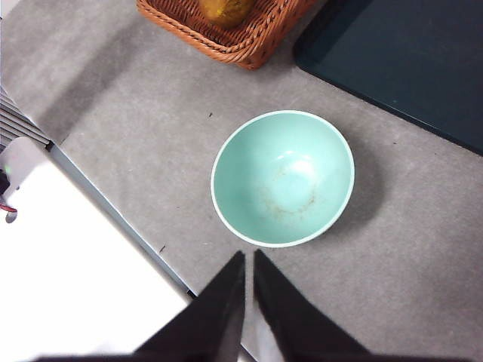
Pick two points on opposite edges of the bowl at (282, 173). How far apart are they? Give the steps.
True size ≈ 11.7 cm
Opposite edges: (211, 178), (353, 178)
Size in pixels = 353 - 211 = 142 px
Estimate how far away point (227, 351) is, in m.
0.085
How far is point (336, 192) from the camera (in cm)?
28.4
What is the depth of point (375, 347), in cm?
26.4
